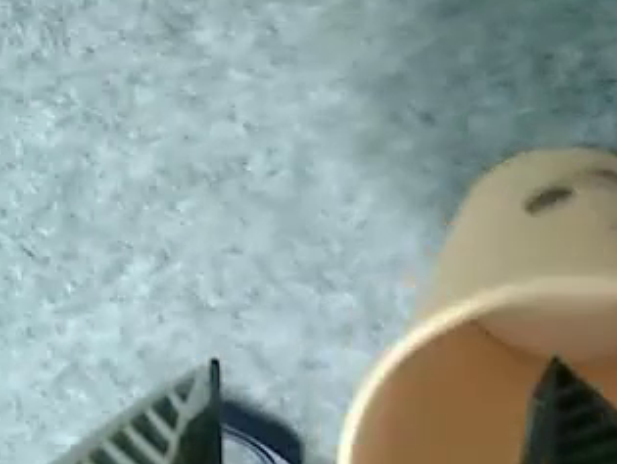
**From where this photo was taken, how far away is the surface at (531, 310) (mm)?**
roughly 198 mm

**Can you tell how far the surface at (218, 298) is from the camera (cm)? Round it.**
roughly 23 cm

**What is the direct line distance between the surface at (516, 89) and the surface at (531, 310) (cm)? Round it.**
roughly 5 cm

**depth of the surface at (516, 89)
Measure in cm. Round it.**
roughly 19 cm

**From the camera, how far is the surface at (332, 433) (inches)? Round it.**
roughly 9 in

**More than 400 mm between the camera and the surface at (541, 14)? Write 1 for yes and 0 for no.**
0

